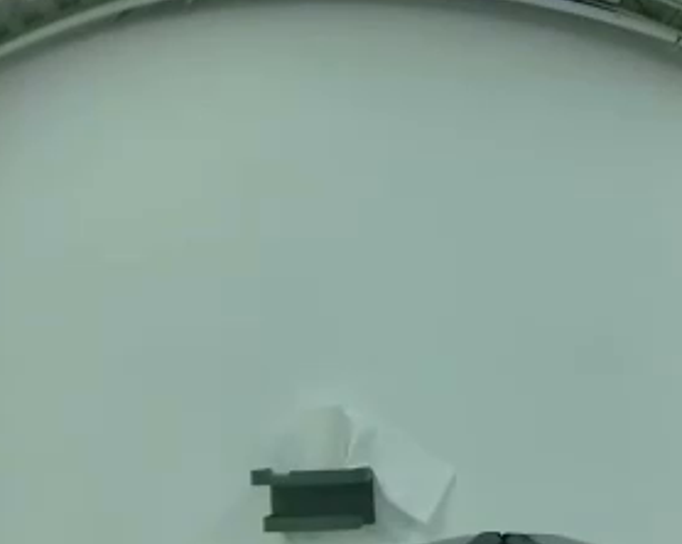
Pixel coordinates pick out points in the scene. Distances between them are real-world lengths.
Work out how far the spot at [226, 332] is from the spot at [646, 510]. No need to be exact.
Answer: 0.85 m
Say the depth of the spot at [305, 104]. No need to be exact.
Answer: 0.96 m
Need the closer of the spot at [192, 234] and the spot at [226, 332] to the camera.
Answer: the spot at [226, 332]
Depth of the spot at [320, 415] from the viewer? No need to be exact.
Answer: 0.61 m
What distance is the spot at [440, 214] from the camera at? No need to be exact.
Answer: 0.76 m
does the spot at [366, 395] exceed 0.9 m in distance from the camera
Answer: no
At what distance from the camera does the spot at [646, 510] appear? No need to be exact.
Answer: 0.42 m
